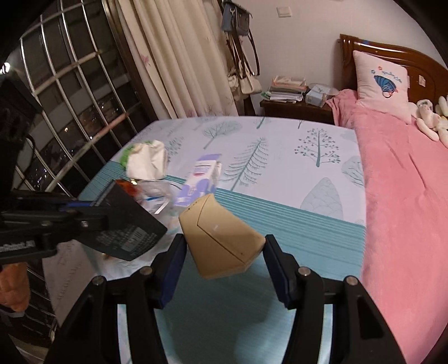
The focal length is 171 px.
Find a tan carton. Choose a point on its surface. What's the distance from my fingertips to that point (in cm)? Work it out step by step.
Where the fingertips would meet: at (226, 239), depth ~ 12.9 cm
Tan carton: at (221, 238), depth ~ 10.7 cm
Forward = object depth - fingertip depth = 10.7 - 12.9 = -2.2 cm
Right of the fingertips ~ -0.3 cm
Down from the fingertips ~ -0.7 cm
Total distance = sqrt(forward**2 + right**2 + down**2) = sqrt((-2.2)**2 + (-0.3)**2 + (-0.7)**2) = 2.3 cm
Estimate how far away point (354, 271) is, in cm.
12.9
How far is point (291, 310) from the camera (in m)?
0.127
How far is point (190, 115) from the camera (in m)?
0.726
